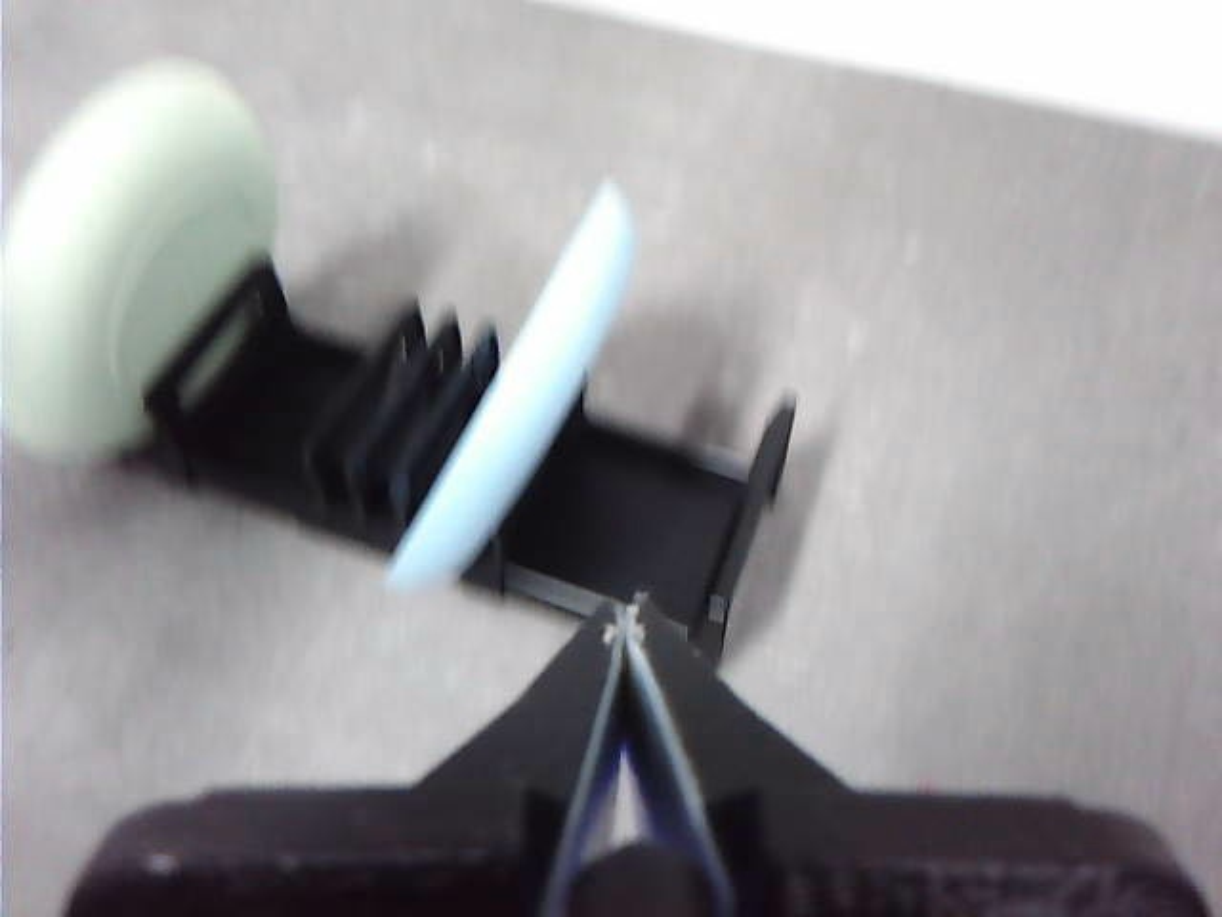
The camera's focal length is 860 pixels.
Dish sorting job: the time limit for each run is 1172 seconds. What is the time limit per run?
1172 seconds
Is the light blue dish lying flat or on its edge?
on its edge
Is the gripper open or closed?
The gripper is closed, with its fingertips together.
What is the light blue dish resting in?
The light blue dish is resting in the black rack.
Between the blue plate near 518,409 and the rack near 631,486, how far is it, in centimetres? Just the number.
18.5
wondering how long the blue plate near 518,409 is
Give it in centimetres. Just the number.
17.3
